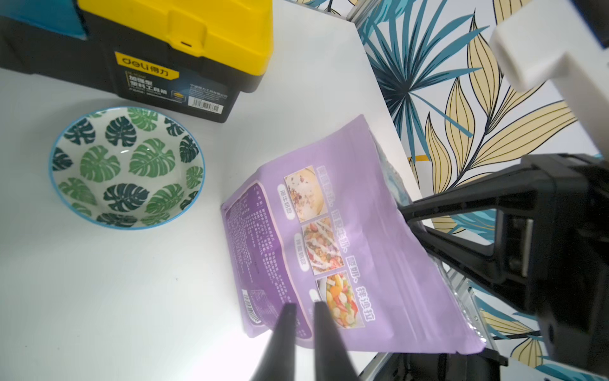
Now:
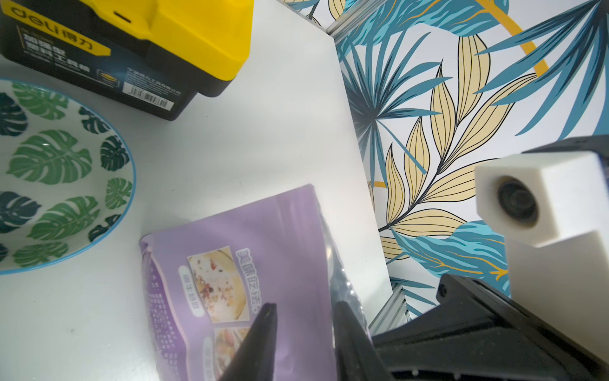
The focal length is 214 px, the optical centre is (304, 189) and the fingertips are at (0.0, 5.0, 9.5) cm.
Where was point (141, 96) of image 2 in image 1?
[200, 105]
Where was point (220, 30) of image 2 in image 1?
[249, 34]
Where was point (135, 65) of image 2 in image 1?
[195, 81]
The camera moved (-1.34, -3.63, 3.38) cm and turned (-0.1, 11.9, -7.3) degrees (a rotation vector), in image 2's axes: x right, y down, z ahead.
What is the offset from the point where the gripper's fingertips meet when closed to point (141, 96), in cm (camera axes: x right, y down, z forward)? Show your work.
Same point in image 1: (200, 105)
Lens distortion: small, but non-square pixels can throw off triangulation
Depth by eye ~ 21.7 cm
Right of the camera ~ -16.6 cm
Down from the camera ~ -8.9 cm
Offset = (right, down, depth) - fingertips = (-16.6, -8.9, 21.7) - (0.0, 5.0, 9.5) = (-16.6, -13.9, 12.2) cm
Between the fingers? no
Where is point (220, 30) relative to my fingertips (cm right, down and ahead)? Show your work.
Same point in image 1: (249, 34)
Lens distortion: small, but non-square pixels can throw off triangulation
Depth by eye ~ 15.0 cm
Right of the camera ~ -5.9 cm
Down from the camera ~ -10.5 cm
Offset = (right, down, depth) - fingertips = (-5.9, -10.5, 15.0) - (0.0, 5.0, 9.5) = (-5.9, -15.5, 5.5) cm
Between the fingers? no
